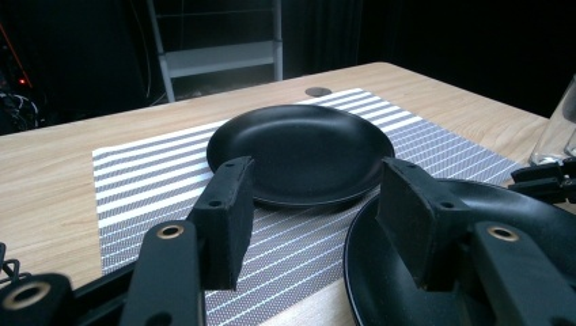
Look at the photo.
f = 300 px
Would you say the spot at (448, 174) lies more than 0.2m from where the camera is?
yes
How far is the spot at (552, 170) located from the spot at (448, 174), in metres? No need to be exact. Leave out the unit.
0.09
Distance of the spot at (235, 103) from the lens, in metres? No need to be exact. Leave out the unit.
0.50
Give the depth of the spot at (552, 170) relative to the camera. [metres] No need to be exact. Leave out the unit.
0.30
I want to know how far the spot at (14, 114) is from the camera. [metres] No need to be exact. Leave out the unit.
1.30
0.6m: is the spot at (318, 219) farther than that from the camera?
no
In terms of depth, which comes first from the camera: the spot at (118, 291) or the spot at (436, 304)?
spot at (118, 291)
